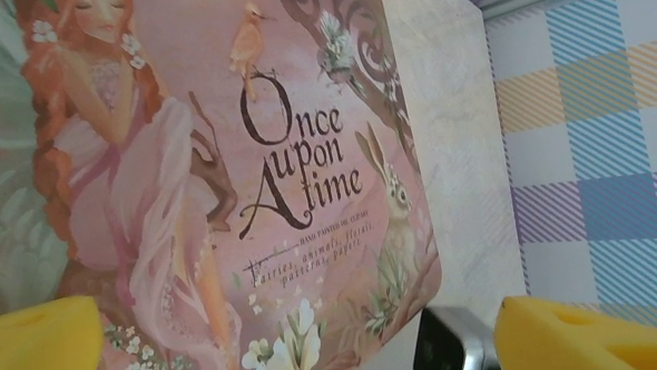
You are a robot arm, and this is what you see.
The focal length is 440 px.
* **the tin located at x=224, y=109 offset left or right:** 0.9 inches left
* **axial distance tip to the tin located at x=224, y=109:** 2.8 inches
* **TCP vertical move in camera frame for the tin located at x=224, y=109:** up
